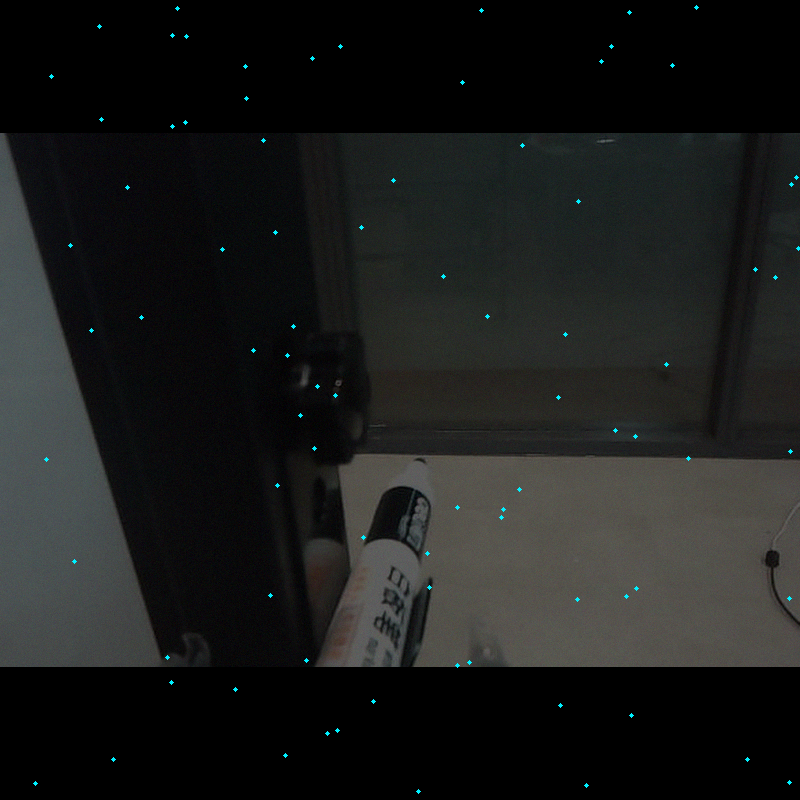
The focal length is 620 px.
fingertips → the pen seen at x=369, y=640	18 mm
